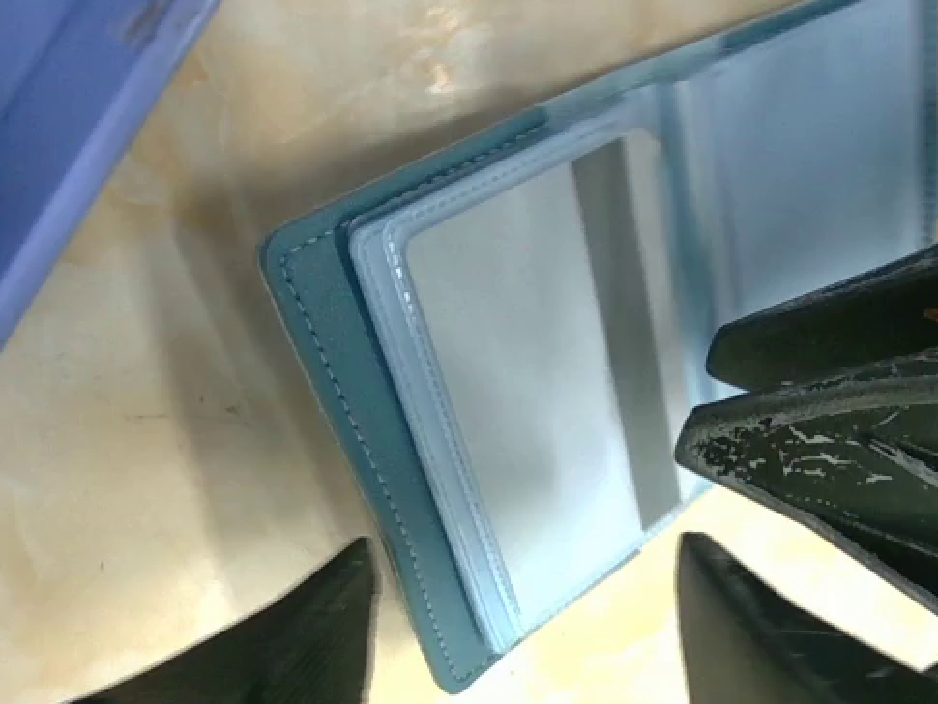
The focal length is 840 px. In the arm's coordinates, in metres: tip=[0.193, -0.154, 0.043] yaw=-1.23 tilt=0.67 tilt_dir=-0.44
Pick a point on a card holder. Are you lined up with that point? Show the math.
Card holder: pixel (374, 445)
Going straight down, the gripper lands at: (489, 513)
Gap right in the image ~ -0.022 m
Gap up in the image ~ 0.019 m
Image right, in the arm's axes = (cos(yaw), sin(yaw)) = (cos(-1.23), sin(-1.23)) = (0.334, -0.942)
Image up, in the arm's axes = (-sin(yaw), cos(yaw)) = (0.942, 0.334)
Move = gap right * image right + gap up * image up = -0.022 * (0.334, -0.942) + 0.019 * (0.942, 0.334) = (0.011, 0.027) m
New position = tip + move = (0.193, -0.154) + (0.011, 0.027) = (0.204, -0.127) m
Distance to move = sqrt(0.011**2 + 0.027**2) = 0.029 m
Lined up (within 0.02 m)? 0.029 >= 0.02, so no
